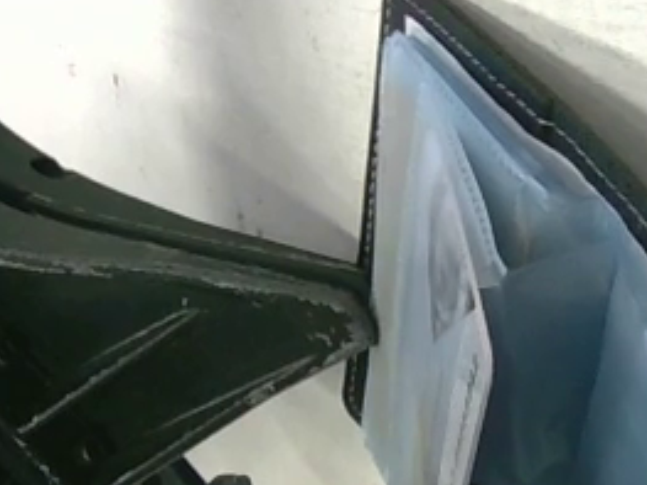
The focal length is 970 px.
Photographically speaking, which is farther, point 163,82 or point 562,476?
point 163,82

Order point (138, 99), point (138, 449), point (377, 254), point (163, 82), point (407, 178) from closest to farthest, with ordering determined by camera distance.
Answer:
point (407, 178)
point (377, 254)
point (138, 449)
point (163, 82)
point (138, 99)

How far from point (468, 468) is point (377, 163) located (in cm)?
8.5

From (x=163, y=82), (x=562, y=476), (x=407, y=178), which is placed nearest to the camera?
(x=562, y=476)

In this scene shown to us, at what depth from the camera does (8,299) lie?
20.6cm

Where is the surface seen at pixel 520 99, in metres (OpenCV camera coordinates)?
(0.029, -0.021, 0.145)

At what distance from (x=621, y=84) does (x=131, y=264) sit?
10.1cm

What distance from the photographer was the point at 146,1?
0.979 feet

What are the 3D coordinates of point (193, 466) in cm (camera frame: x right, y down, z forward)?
(-5.0, 8.6, 36.6)

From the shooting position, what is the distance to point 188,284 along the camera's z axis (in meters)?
0.195

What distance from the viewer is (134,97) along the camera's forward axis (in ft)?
1.078

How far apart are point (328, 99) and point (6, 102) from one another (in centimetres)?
33.9

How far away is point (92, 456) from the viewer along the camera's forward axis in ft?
0.707

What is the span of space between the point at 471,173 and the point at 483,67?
0.020m

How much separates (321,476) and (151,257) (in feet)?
0.310

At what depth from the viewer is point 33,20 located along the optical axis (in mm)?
422

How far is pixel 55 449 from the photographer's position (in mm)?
210

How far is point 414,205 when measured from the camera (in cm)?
16.4

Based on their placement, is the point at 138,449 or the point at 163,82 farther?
the point at 163,82

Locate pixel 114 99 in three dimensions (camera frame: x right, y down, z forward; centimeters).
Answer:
(-7.2, -4.8, 34.8)

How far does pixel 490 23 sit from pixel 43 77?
30.7cm

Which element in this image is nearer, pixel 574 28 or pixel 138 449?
pixel 574 28

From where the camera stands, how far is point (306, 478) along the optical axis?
273 mm
